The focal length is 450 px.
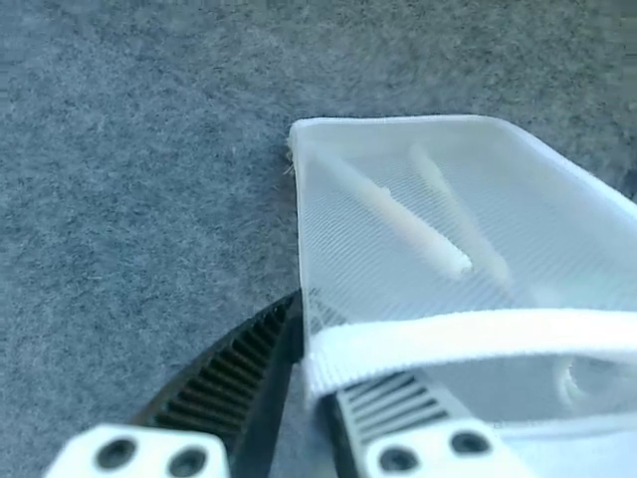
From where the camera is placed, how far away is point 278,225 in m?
0.267

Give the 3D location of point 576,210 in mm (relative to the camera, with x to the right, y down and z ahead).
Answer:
(143, -15, 250)

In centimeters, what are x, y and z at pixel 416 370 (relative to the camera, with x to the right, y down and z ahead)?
(2.1, 2.9, 9.7)

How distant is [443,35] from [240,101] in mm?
139

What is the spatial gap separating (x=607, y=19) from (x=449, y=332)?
299 millimetres

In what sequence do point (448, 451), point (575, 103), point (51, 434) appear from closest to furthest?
point (448, 451)
point (51, 434)
point (575, 103)

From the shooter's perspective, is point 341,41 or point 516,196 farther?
point 341,41

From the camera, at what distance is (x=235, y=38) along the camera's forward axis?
0.300m

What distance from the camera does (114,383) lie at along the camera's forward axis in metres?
0.247

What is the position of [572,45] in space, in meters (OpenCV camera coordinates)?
(0.164, -0.124, 0.291)

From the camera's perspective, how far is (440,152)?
26.1 centimetres

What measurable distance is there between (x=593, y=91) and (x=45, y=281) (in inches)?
13.84

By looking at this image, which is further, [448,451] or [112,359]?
[112,359]

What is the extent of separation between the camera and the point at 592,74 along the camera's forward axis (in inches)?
11.24

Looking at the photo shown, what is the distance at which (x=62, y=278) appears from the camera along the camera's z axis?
0.861 feet

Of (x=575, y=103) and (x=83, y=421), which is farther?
(x=575, y=103)

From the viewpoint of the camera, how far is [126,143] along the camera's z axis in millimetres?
284

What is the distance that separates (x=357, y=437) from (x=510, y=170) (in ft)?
0.717

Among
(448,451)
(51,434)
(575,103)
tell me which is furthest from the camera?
(575,103)

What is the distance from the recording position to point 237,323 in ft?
0.831

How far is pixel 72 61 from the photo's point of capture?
301mm

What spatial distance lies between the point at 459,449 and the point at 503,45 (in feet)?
0.937

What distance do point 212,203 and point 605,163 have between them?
237 mm
